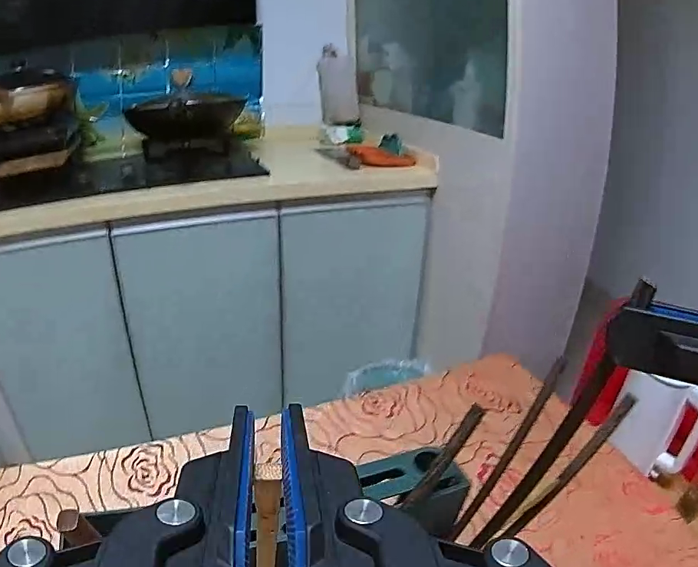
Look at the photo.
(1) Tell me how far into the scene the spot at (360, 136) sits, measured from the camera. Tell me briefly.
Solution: Roughly 56.3 inches.
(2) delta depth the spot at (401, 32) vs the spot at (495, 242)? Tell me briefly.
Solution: 8.0 inches farther.
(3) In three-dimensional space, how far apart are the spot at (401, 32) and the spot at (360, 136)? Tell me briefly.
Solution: ~14.6 inches
